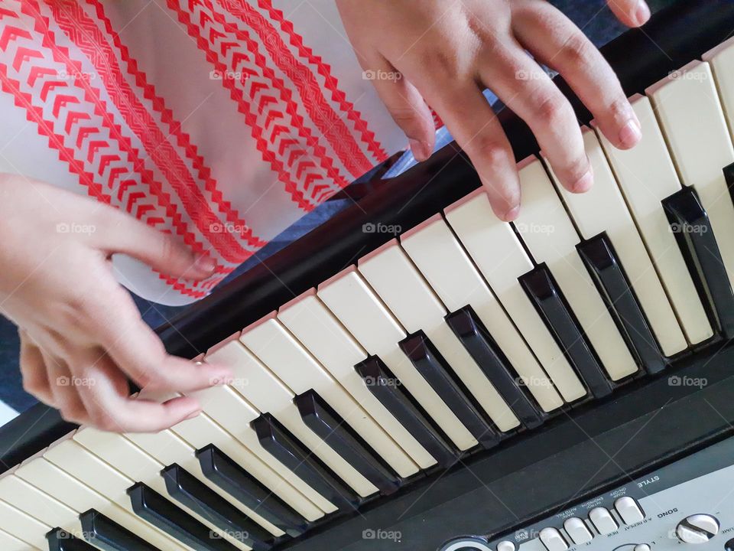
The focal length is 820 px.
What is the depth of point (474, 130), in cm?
41.0
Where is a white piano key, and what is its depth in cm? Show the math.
Position in the image: (650, 216)
Edges: (631, 99), (696, 342)
Span in the image = √((696 - 631)² + (342 - 99)²) = 252 px
Actual span ≈ 13.1 cm
Distance from the camera = focal length · actual span / span in the image = 820 · 13.1 / 252 = 42.6 cm
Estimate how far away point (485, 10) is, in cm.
40.3
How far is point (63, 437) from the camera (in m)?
0.549
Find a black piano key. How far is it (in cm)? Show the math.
Position in the image: (621, 301)
Edges: (590, 239), (657, 371)
Span in the image = √((657 - 590)² + (371 - 239)²) = 148 px
Actual span ≈ 8.1 cm
Distance from the camera = focal length · actual span / span in the image = 820 · 8.1 / 148 = 44.9 cm
